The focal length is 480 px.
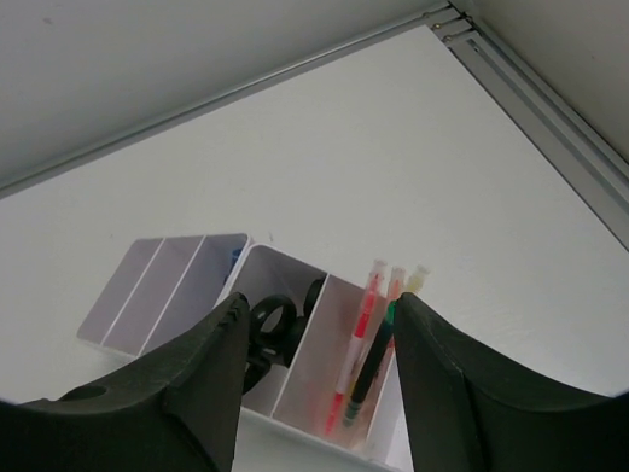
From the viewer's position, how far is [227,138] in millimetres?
553

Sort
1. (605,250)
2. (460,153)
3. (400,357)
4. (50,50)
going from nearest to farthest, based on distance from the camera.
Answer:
(400,357), (605,250), (460,153), (50,50)

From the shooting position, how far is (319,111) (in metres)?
0.543

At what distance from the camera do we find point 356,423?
0.321m

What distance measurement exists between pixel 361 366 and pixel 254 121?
350 millimetres

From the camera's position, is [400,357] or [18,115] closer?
[400,357]

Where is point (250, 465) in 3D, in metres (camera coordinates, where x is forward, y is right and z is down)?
(0.356, -0.048, 0.171)

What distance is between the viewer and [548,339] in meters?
0.354

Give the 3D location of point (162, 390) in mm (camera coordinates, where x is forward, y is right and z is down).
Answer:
(76, -24, 24)

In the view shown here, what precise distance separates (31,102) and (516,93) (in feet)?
1.872

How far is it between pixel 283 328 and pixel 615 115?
0.412 meters

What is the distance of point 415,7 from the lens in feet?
2.102

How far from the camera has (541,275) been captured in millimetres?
382

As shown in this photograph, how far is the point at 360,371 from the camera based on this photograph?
0.305m

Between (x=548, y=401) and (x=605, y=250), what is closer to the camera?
(x=548, y=401)

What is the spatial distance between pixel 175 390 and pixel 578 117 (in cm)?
52.6

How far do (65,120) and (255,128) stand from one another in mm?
259

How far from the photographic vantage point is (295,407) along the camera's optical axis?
28.4 centimetres

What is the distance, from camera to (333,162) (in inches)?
19.57

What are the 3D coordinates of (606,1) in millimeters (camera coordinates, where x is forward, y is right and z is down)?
(418, 266, -213)

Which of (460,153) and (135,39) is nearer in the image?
(460,153)

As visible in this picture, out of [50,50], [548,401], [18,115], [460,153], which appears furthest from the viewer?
[18,115]

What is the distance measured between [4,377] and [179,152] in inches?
11.28
